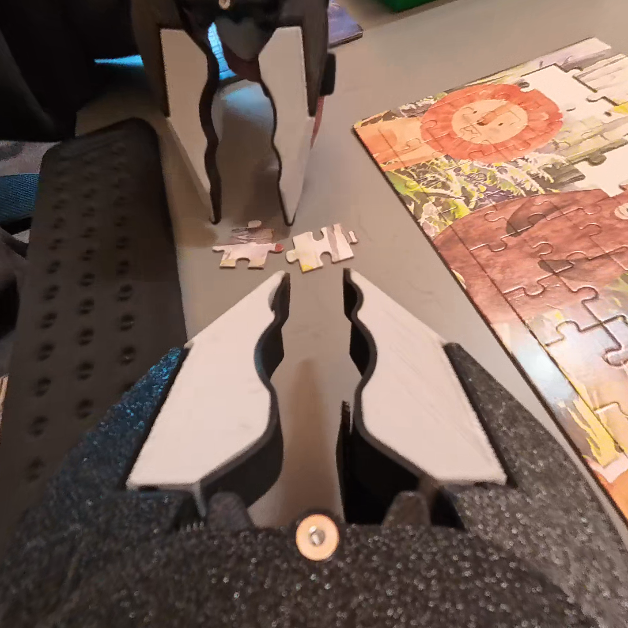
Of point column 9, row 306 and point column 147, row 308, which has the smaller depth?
point column 147, row 308

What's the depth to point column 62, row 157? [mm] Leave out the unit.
301

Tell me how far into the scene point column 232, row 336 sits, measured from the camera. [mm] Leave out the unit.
98

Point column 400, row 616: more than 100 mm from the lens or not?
no

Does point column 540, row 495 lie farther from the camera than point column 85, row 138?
no

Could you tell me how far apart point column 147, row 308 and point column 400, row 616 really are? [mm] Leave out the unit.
202

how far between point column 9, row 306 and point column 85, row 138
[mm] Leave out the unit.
161

